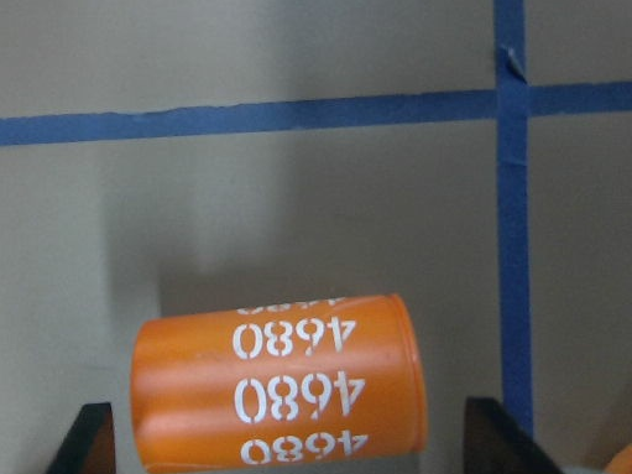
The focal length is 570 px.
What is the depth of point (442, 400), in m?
0.195
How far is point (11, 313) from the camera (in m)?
0.204
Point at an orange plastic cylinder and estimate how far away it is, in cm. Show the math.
Position in the image: (298, 381)
Endpoints: (131, 398), (421, 371)
Size in the image = sqrt((421 - 131)^2 + (398 - 371)^2) = 291 px
Physical size: about 8.1 cm
Distance from the camera = focal length * physical size / size in the image = 570 * 8.1 / 291 = 15.9 cm
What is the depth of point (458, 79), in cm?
19.0
